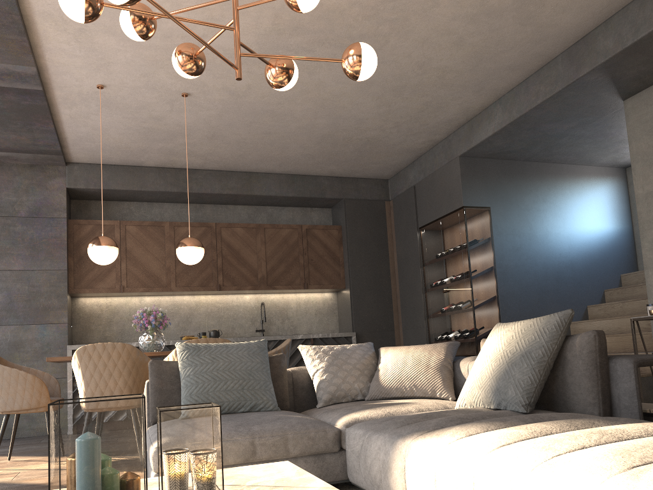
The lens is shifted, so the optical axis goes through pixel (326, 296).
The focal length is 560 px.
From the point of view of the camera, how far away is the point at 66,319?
6253 millimetres

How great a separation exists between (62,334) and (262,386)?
13.4 ft

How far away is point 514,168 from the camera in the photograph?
642cm

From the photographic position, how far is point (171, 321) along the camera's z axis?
709cm

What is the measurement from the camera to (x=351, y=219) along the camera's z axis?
7531 millimetres

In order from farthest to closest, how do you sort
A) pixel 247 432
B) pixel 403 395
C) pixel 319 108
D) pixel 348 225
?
pixel 348 225
pixel 319 108
pixel 403 395
pixel 247 432

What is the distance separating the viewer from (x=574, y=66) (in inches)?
180

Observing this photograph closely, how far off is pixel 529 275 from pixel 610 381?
428 cm

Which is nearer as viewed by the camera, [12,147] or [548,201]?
[12,147]

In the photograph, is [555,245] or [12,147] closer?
[12,147]

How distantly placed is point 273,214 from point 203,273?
1.38 metres

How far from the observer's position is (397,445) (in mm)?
2075

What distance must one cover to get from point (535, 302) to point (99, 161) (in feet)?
17.1

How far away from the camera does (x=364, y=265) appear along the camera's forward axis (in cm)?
751

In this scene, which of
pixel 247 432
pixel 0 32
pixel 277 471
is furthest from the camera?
pixel 0 32

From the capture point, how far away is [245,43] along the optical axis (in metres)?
4.28

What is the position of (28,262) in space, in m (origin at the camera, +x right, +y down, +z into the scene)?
(-3.28, -0.38, 6.20)

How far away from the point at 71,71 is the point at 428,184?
4.02m

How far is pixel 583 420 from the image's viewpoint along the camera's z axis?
1859mm

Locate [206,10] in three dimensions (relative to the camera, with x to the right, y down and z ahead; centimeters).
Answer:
(-82, -196, 386)

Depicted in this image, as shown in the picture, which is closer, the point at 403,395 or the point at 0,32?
the point at 403,395

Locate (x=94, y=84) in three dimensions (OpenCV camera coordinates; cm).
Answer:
(-196, -179, 476)

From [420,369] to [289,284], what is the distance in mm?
4242
